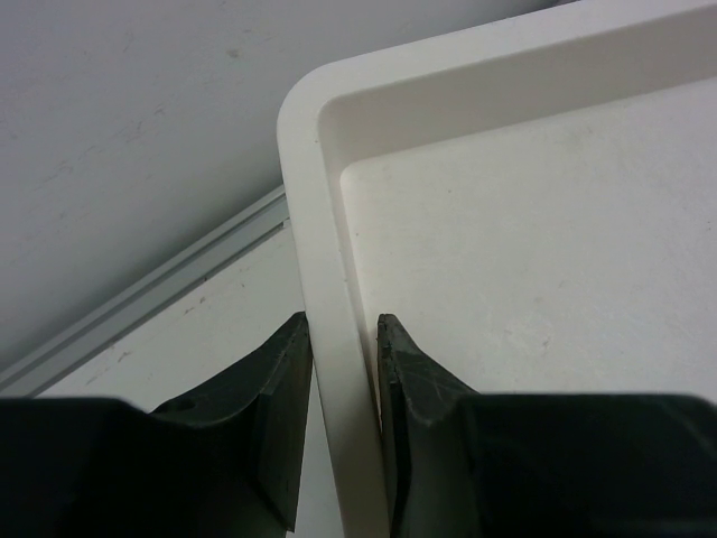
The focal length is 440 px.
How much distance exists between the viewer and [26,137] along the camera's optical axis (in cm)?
30.8

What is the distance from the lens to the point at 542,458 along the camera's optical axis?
1.22 inches

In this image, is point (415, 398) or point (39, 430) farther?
point (415, 398)

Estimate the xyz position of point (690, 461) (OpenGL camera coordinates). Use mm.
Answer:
(23, -13, -31)

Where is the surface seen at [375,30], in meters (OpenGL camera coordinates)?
(0.014, 0.233, -0.415)

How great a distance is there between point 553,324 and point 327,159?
104mm

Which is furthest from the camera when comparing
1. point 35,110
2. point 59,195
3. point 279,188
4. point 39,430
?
point 279,188

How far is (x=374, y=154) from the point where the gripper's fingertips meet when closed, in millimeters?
76

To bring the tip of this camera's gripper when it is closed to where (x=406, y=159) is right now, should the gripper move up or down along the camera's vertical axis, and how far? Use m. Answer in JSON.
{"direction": "up", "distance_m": 0.065}

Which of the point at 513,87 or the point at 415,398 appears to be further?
the point at 513,87

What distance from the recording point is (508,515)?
0.095 ft

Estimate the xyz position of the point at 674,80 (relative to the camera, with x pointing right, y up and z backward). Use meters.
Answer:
(0.125, 0.078, -0.172)

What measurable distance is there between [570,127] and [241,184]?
351 millimetres

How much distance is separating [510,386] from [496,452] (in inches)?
5.53

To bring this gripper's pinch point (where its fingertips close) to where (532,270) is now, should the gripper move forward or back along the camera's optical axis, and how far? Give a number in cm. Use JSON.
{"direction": "forward", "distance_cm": 1.9}

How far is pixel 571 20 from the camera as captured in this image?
146mm

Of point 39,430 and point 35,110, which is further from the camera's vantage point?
point 35,110

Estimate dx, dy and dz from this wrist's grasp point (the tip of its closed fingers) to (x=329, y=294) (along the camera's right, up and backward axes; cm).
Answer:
(-0.4, 1.0, 1.1)

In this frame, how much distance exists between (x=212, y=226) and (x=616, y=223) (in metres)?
0.404

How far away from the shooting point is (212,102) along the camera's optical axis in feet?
1.221

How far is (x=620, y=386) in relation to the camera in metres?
0.158

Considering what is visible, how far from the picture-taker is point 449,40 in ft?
0.493

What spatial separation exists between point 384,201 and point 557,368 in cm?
9.3

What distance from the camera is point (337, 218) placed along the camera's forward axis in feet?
0.501

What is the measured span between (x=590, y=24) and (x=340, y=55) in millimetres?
309

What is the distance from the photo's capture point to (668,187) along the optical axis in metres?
0.171

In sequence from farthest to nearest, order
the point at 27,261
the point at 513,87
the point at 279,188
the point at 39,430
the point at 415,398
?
the point at 279,188 > the point at 27,261 > the point at 513,87 > the point at 415,398 > the point at 39,430
